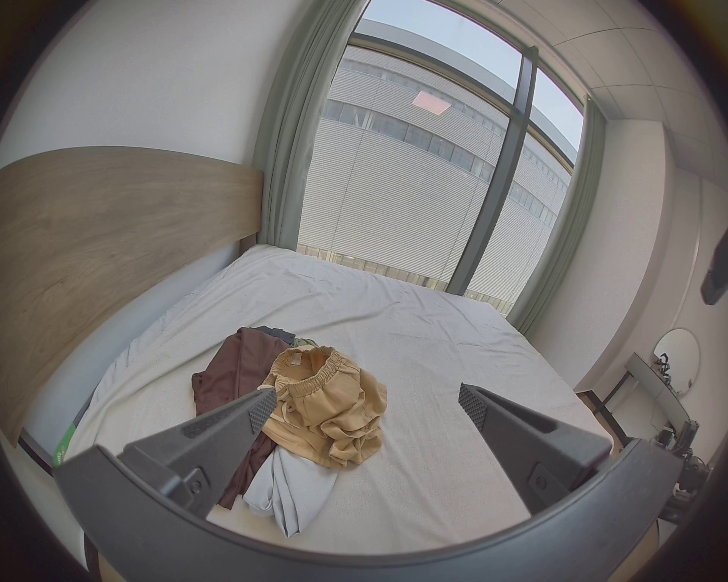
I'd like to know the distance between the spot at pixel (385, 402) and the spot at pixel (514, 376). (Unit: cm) 74.3 cm
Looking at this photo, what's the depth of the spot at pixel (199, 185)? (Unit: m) 0.524 m
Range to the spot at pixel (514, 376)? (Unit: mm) 717 mm
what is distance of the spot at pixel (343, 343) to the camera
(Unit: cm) 64.2 cm
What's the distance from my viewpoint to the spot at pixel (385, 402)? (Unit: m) 0.389 m
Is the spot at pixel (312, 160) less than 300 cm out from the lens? Yes
